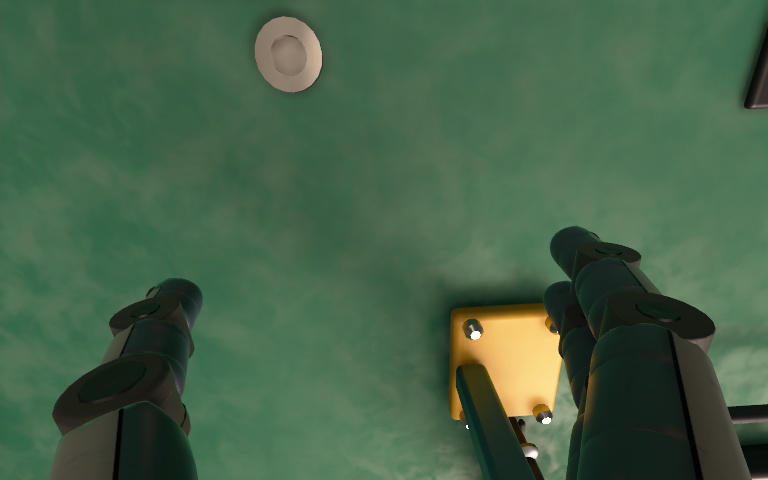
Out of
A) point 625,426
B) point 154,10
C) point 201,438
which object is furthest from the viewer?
point 201,438

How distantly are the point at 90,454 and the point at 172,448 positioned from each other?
1.2 cm

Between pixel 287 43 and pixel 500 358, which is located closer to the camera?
pixel 287 43

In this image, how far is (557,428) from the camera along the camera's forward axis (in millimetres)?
350

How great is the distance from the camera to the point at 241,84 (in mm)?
225

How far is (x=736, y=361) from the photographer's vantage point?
324 mm

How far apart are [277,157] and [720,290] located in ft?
1.308

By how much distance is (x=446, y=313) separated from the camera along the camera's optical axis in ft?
0.969

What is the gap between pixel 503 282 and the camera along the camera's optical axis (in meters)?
0.286

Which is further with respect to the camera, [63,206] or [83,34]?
[63,206]

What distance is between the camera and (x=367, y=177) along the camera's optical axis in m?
0.250

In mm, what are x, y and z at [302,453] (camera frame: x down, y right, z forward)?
(230, -88, 353)

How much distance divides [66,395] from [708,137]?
37.4 cm

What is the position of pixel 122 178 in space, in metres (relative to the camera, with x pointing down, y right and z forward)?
(-0.046, -0.195, 0.245)

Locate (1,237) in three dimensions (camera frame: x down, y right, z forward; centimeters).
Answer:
(-0.2, -30.2, 25.9)

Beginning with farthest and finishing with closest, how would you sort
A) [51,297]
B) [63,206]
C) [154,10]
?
[51,297]
[63,206]
[154,10]

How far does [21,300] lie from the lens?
279 millimetres

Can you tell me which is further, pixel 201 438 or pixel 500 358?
pixel 201 438

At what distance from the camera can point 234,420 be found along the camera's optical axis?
0.334 meters

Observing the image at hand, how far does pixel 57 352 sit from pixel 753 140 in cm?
60.5

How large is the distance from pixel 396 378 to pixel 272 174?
220 mm

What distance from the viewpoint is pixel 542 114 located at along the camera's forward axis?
23.8cm

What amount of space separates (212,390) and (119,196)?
0.195 metres
